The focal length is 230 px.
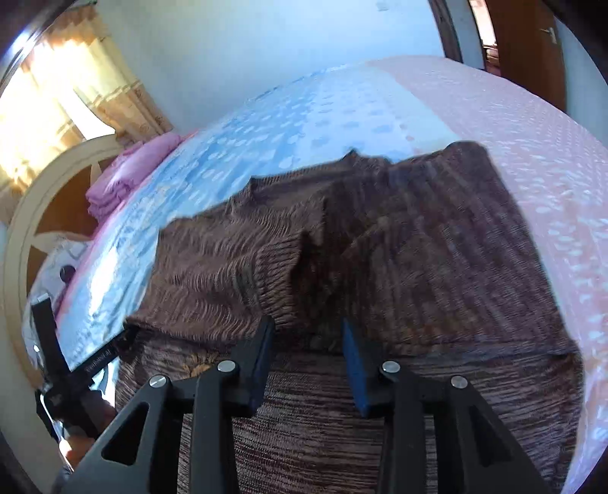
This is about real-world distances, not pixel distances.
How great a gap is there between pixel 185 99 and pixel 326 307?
254.5 cm

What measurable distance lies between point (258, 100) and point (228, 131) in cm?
47.7

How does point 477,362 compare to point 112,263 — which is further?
point 112,263

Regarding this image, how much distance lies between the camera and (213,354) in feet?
0.498

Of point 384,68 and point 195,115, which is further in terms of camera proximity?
point 195,115

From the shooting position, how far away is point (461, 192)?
149 mm

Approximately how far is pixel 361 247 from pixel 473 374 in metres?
0.110

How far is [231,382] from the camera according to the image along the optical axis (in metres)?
0.068

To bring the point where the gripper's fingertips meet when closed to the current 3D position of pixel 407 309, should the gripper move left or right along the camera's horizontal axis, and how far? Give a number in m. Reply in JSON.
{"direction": "right", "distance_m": 0.056}

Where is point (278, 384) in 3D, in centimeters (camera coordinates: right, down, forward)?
(-1.7, 7.4, 12.4)

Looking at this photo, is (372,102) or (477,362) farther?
(372,102)

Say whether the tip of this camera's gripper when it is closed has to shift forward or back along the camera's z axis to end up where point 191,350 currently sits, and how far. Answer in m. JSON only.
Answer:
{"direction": "forward", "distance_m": 0.034}

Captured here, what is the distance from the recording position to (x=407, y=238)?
0.150 m

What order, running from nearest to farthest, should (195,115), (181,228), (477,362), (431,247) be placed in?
(477,362) → (431,247) → (181,228) → (195,115)

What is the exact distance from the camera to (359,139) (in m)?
0.268

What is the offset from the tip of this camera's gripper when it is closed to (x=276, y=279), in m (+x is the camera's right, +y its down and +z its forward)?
(-0.018, -0.026, -0.002)

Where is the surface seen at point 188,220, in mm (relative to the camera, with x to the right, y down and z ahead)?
(-153, -52, 273)

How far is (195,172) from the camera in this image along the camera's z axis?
18.77 inches

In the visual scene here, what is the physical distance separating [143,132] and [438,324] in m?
1.903

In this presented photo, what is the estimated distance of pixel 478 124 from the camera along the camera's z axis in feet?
0.684

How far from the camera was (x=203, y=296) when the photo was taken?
179mm

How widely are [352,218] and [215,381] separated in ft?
0.491

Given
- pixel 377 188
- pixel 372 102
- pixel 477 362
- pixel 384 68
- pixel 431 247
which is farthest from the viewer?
pixel 384 68

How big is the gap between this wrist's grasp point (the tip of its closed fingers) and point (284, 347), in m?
0.025

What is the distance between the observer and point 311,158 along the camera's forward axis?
27.6cm

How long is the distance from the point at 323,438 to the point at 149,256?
14.42 inches

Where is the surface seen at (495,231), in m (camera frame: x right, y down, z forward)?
(0.131, -0.020, 0.122)
